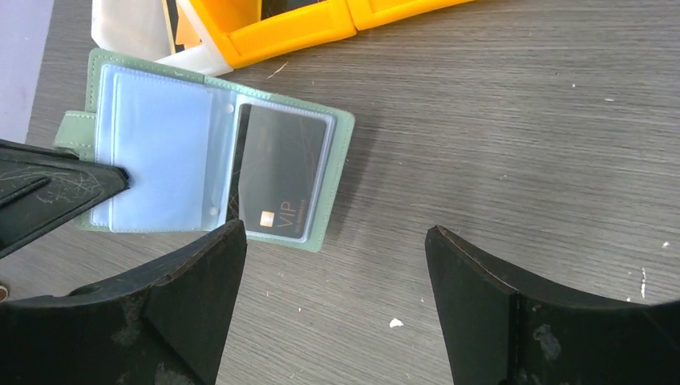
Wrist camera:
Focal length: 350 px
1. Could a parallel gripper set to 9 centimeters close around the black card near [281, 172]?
yes
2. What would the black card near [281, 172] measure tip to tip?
around 8.3 centimeters
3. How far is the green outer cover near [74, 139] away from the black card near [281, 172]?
About 11.6 centimeters.
